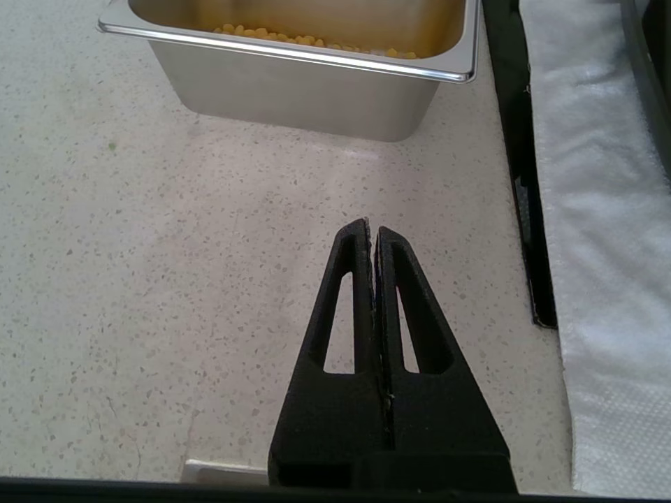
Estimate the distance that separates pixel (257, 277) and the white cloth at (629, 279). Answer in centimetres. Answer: They're about 22.7 cm apart.
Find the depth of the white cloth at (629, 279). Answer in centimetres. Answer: 27.9 cm.
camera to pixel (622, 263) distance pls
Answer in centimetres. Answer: Maybe 28.3 cm.
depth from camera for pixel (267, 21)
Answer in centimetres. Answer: Estimated at 35.3 cm.
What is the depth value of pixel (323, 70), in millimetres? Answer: It's 268 mm away.
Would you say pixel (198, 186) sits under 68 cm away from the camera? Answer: yes
